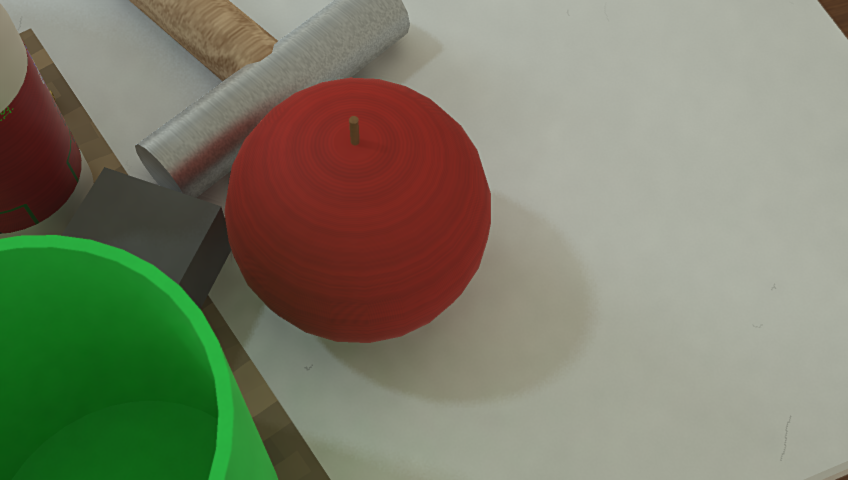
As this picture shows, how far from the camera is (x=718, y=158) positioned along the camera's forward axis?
13.66 inches

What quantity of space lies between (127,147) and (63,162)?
0.133 ft

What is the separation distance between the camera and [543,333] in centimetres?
31.1

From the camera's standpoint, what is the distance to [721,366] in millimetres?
307

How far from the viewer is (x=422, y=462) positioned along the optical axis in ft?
0.95

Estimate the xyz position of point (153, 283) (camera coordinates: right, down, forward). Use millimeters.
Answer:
(-58, 9, 198)

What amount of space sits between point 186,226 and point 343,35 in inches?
3.72

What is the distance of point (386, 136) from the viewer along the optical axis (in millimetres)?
257

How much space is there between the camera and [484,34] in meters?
0.37

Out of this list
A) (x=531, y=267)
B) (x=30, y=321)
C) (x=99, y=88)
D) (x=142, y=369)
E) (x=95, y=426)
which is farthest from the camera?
(x=99, y=88)

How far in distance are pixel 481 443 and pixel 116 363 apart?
11.3 cm

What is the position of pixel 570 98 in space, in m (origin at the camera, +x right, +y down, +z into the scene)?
(0.057, -0.055, 0.358)

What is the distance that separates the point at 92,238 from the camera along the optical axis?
0.959 feet

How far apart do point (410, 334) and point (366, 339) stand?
0.04 m

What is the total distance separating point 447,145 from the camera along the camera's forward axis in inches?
10.39

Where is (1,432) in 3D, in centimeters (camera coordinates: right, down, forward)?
(-11.9, 5.4, 26.1)

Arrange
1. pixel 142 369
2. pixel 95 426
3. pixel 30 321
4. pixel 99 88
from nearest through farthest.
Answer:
pixel 30 321 < pixel 142 369 < pixel 95 426 < pixel 99 88

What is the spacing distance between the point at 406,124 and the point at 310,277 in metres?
0.05

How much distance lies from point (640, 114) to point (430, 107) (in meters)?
0.12

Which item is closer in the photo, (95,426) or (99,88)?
(95,426)

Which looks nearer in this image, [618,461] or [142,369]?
[142,369]

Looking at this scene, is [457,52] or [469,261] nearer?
[469,261]

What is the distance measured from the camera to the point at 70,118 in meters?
0.35
